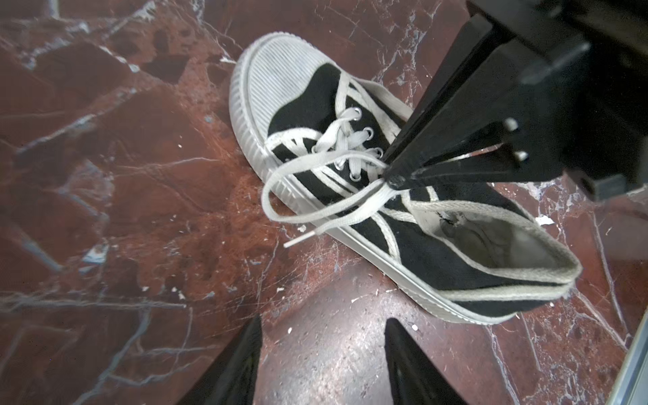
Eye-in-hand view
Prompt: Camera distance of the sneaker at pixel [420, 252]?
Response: 5.2 in

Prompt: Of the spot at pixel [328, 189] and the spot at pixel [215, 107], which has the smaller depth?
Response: The spot at pixel [328, 189]

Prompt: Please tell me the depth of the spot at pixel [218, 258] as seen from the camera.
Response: 5.9 in

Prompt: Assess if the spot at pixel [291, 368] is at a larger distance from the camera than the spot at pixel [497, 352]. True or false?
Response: False

